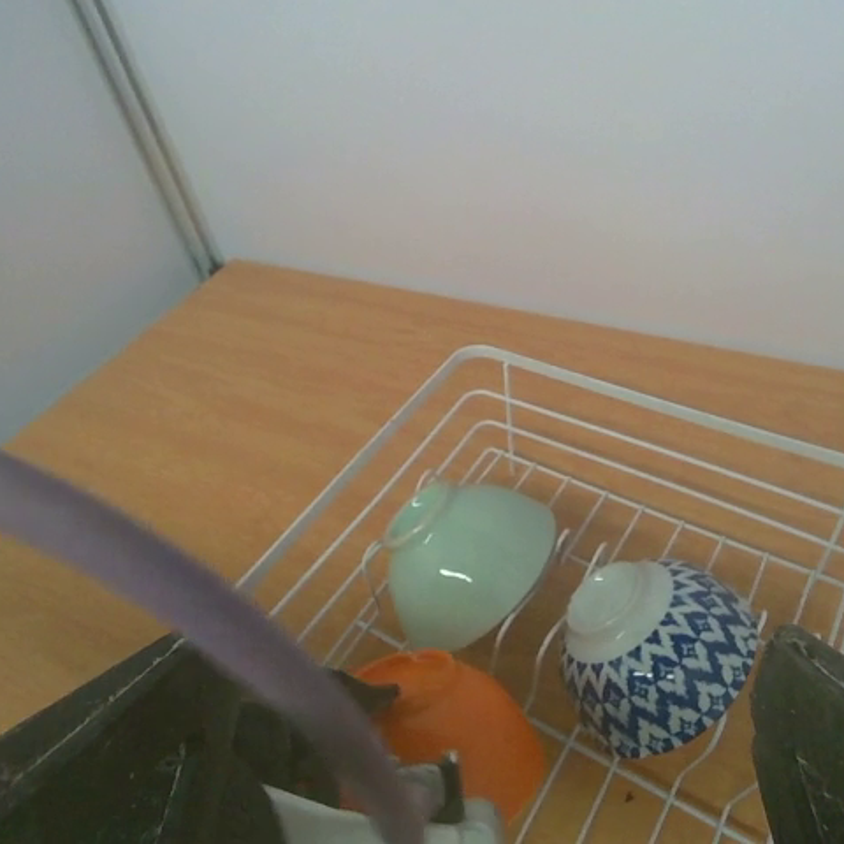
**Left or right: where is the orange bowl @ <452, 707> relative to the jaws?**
Left.

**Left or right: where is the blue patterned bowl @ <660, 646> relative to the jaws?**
Right.

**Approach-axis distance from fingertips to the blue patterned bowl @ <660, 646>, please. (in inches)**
7.3 inches.

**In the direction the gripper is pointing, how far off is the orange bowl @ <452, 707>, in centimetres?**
15.1 centimetres.

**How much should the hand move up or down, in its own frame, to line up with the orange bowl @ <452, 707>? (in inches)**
7.1 inches down.

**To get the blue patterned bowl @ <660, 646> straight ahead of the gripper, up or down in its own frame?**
Down.

